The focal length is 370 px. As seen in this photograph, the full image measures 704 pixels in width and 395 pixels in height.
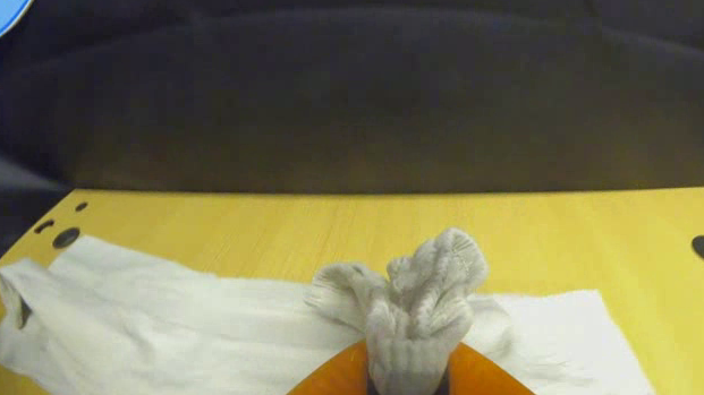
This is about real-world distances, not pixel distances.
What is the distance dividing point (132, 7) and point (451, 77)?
19.24 inches

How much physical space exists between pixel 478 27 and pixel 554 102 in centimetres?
16.7

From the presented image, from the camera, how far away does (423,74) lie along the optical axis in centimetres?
43.4

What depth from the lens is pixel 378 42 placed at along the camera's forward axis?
40.9 cm

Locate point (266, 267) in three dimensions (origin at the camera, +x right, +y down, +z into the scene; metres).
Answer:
(-0.120, 0.111, 0.488)

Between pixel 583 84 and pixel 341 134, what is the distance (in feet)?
1.179

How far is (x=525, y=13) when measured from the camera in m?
0.348

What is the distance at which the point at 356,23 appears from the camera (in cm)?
39.3

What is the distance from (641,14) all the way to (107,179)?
999 millimetres

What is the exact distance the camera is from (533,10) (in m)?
0.343

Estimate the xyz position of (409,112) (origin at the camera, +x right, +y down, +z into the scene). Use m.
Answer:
(0.078, -0.133, 0.480)

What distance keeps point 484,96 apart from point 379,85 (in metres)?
0.144

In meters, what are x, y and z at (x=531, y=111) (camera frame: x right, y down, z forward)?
(0.249, -0.137, 0.451)

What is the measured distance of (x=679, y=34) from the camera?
0.989 feet

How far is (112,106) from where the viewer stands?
523mm

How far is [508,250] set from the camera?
46.8 centimetres

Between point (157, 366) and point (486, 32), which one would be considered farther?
point (486, 32)

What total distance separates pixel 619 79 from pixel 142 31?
27.74 inches

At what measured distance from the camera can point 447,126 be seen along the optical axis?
0.489 metres
